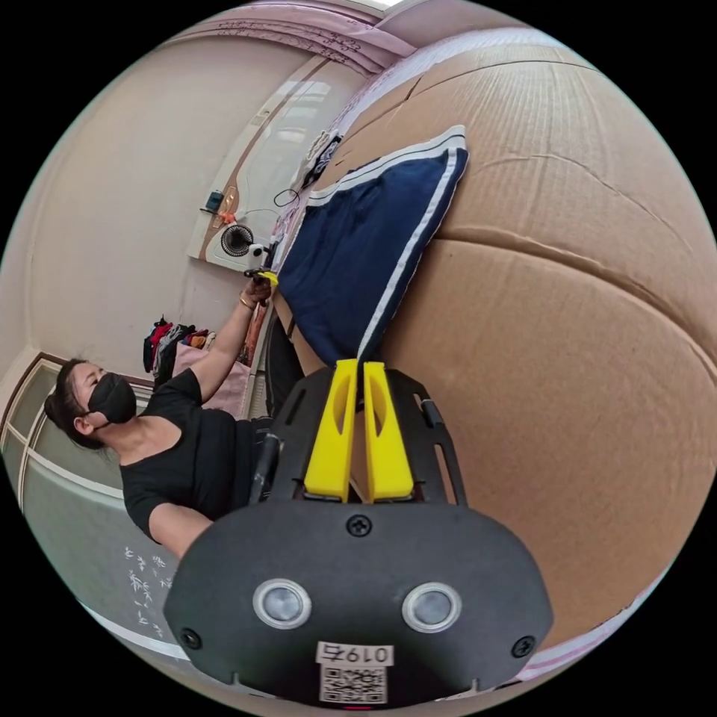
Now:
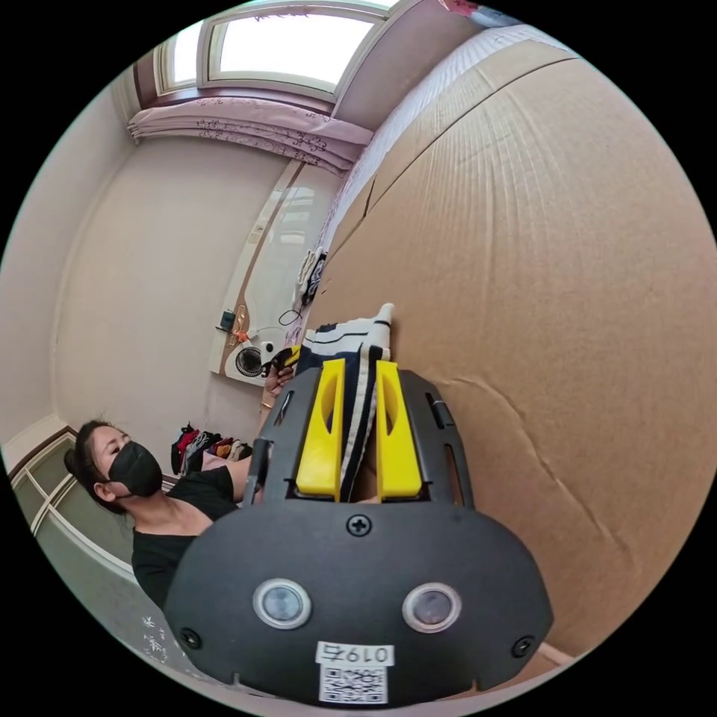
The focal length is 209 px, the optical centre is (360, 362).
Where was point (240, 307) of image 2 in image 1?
[230, 188]
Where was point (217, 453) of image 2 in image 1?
[192, 344]
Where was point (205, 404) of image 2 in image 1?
[181, 294]
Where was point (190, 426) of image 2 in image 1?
[163, 319]
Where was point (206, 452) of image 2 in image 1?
[180, 343]
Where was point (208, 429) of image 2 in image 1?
[182, 322]
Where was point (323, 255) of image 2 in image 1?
[337, 138]
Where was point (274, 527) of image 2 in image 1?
on the gripper
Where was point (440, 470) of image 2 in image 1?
on the gripper
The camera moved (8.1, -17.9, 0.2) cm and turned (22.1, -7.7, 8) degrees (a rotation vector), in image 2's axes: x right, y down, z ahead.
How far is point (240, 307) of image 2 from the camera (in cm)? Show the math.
In image 1: (230, 188)
Lens distortion: too large to triangulate
Estimated depth ≈ 151.2 cm
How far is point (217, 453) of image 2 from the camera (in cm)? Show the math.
In image 1: (192, 344)
Lens distortion: too large to triangulate
Estimated depth ≈ 135.2 cm
